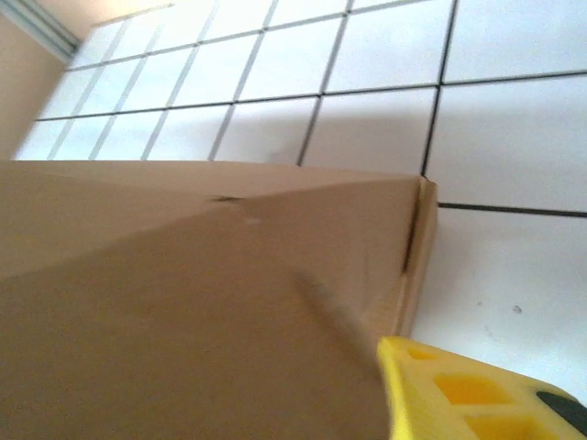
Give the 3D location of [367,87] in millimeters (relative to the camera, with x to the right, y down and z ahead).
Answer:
(62, -114, 302)

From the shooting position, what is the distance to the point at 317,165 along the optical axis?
0.292m

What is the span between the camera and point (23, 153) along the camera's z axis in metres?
0.544

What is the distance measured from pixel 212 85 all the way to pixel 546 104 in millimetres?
314

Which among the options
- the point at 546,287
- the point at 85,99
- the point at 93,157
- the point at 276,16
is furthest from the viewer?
the point at 85,99

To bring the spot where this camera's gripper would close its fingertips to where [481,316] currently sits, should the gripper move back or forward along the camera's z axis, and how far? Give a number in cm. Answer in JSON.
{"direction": "forward", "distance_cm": 10.6}

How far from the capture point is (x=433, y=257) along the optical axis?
22.3 cm

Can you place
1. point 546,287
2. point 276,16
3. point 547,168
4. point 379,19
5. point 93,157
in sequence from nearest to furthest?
point 546,287, point 547,168, point 379,19, point 276,16, point 93,157

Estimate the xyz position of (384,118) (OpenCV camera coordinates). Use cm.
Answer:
(7.1, -8.2, 28.2)

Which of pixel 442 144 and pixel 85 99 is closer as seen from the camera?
pixel 442 144

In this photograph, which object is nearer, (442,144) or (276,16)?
(442,144)

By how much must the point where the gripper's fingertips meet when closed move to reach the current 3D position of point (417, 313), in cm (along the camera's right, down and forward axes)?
(7.2, 1.8, 12.1)

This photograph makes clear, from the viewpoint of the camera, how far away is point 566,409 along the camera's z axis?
0.189ft

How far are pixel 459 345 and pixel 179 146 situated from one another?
0.317m

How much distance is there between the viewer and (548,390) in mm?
63

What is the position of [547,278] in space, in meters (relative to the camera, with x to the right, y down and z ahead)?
(0.136, 0.029, 0.193)

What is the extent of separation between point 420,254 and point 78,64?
2.121 ft

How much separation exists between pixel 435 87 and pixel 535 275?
0.508 ft

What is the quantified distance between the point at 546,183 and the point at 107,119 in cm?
48.6

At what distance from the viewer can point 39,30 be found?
636mm

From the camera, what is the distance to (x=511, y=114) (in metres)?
0.239

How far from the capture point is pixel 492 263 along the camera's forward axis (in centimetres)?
20.7

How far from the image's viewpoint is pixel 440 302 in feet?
0.691

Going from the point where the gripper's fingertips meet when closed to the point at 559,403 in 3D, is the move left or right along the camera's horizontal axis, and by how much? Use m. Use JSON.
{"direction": "right", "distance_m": 0.042}

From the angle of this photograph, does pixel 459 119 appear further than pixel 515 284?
Yes

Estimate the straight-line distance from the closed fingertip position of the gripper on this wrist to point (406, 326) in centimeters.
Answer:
12.3

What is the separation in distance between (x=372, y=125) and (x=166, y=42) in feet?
1.163
